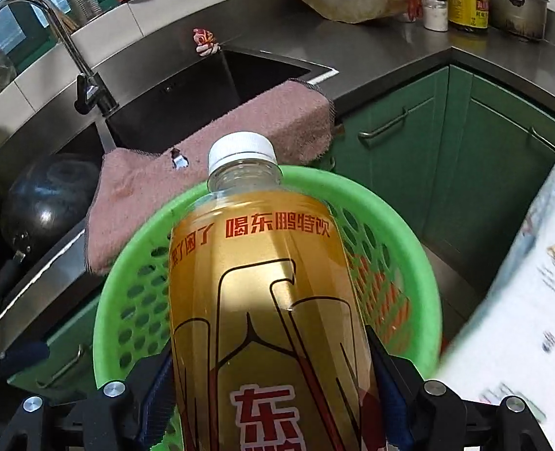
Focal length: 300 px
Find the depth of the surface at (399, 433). Approximately 6.3 cm.
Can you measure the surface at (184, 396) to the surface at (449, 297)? Approximately 99.1 cm.
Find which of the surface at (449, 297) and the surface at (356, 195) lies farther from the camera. The surface at (449, 297).
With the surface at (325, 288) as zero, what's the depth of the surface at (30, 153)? Approximately 45.7 cm.
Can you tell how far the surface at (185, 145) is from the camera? Approximately 38.0 cm.
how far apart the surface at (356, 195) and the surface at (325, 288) Approximately 16.0 cm.
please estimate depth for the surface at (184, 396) Approximately 7.8 cm.
